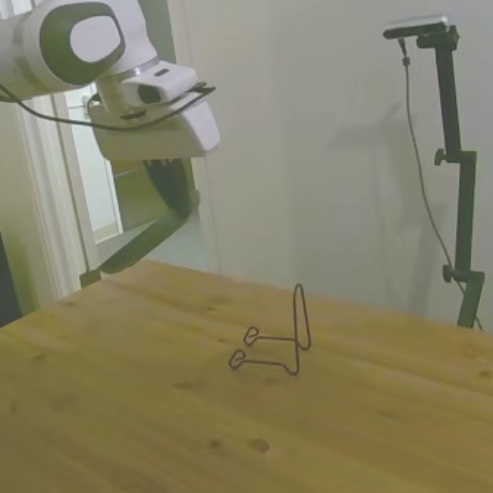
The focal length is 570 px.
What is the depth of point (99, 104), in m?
0.806
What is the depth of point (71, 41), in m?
0.604
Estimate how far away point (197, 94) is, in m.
0.706
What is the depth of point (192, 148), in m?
0.722
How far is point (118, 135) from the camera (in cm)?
79.6
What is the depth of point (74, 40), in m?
0.607
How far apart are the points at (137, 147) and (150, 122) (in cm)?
5.4
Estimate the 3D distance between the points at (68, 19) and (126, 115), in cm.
16.2
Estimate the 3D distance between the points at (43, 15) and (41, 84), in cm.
7.4
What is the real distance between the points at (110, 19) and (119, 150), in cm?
21.6
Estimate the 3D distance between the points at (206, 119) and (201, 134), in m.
0.020
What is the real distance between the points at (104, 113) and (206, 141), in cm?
17.0
